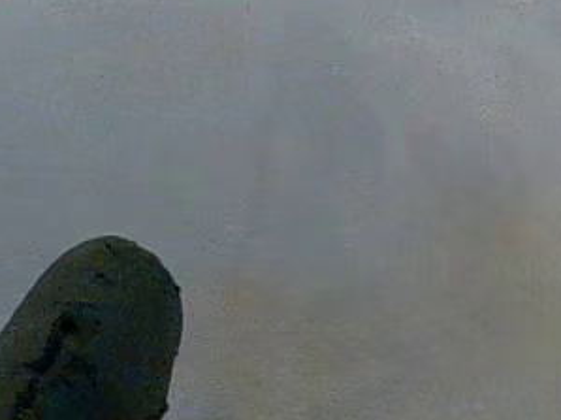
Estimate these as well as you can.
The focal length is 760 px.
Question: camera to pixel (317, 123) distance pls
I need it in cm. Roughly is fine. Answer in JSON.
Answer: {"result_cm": 17}

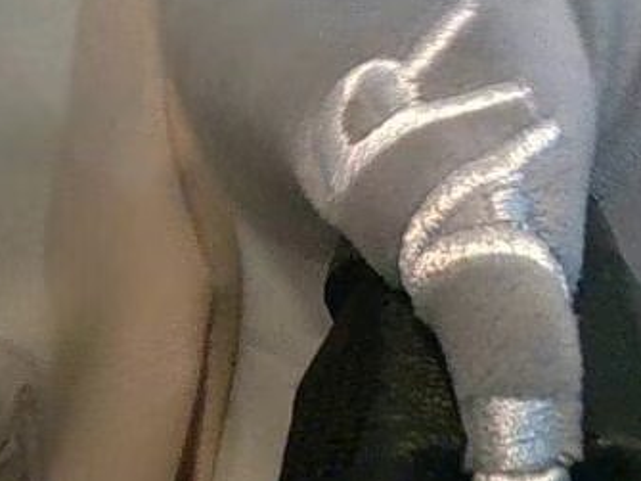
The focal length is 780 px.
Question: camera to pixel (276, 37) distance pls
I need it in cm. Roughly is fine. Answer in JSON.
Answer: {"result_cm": 10}

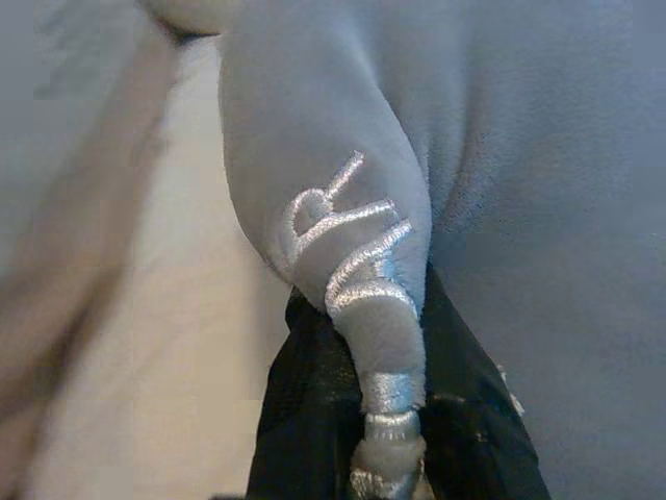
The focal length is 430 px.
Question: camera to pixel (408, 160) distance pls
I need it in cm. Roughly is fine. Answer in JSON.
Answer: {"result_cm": 9}

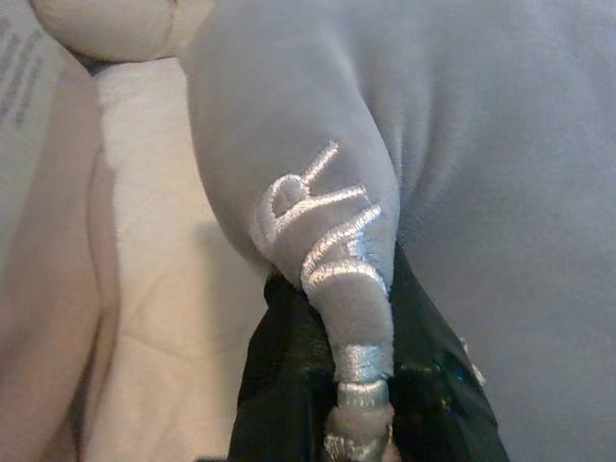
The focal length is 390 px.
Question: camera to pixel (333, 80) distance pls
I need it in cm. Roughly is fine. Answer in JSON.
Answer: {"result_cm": 11}

